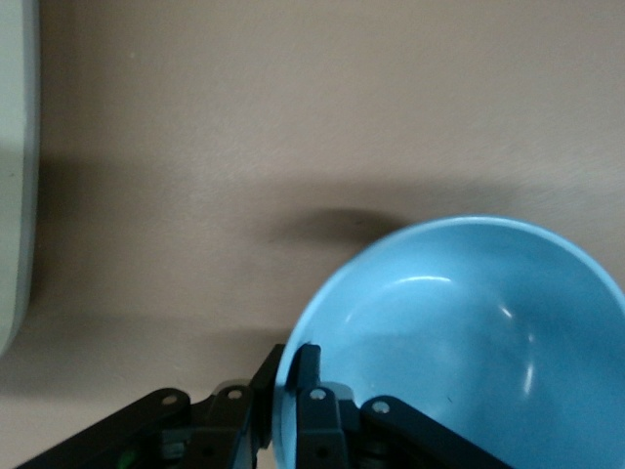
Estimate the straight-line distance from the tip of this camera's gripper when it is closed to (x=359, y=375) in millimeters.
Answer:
32

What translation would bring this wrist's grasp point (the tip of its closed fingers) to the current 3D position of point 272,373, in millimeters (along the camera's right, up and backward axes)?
(-5, 14, 30)

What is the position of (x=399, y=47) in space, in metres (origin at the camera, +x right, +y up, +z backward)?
(0.036, 0.082, -0.161)

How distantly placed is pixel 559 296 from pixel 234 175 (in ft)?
0.472

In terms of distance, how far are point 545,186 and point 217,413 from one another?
163 mm

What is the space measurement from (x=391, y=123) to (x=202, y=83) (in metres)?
0.084

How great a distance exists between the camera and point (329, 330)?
16.6 cm

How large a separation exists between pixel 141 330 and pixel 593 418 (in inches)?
7.70

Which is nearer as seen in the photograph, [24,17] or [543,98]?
[24,17]

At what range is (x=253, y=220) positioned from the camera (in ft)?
0.560

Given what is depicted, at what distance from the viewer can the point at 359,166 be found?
0.168m

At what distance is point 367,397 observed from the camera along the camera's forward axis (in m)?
0.174

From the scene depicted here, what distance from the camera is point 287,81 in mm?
163

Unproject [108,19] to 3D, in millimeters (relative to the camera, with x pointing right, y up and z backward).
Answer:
(-87, 93, -158)

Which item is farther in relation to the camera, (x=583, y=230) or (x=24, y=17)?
(x=583, y=230)

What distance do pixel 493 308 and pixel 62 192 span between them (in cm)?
20.1

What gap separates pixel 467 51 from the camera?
16.2 centimetres

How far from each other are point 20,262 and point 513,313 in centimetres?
20.6

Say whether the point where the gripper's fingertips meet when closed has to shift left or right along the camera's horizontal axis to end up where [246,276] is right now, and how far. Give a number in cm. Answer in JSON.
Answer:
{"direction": "left", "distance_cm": 2.1}

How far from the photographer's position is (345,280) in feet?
0.505

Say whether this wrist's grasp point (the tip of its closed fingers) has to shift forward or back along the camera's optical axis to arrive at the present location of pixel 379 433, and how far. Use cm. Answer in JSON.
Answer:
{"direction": "back", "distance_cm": 6.0}

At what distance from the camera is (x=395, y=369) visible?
0.175 metres

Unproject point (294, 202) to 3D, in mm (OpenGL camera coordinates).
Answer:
(-9, 16, -170)

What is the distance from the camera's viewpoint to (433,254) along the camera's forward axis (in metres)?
0.159
